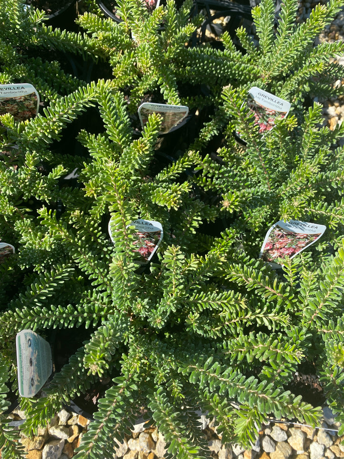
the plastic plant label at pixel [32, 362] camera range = 45.1 centimeters
